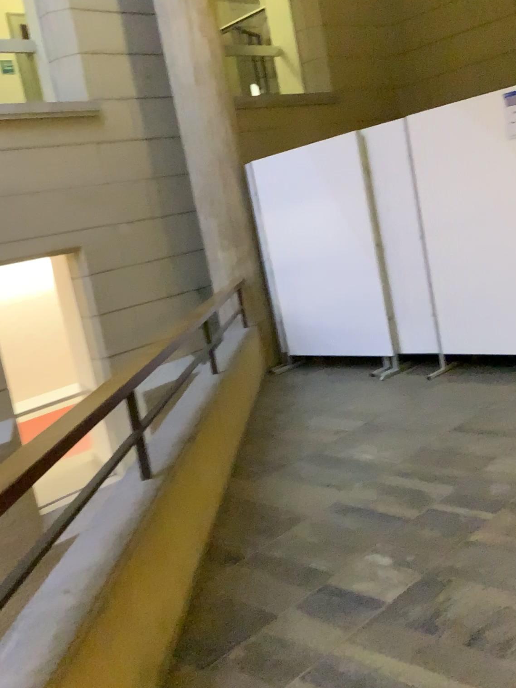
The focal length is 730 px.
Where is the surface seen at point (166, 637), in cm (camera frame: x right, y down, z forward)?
(-32, 101, 254)

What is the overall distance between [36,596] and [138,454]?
115 centimetres

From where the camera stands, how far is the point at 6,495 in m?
1.68

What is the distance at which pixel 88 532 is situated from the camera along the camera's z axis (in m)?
2.48

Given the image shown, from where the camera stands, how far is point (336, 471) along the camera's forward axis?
398 cm

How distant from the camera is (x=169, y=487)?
3029 mm

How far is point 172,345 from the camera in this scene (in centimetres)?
379

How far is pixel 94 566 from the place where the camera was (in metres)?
2.25

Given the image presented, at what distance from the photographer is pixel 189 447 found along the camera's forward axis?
11.5 ft

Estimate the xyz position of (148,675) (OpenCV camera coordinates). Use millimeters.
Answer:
(-343, 1043, 2328)

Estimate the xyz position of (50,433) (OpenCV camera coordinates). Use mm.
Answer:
(-601, 260, 2116)

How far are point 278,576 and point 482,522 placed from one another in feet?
2.93

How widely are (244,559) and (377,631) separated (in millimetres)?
835

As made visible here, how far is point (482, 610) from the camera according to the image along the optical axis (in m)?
2.47

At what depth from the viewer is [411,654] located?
7.58 ft

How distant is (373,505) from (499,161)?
2.63 m
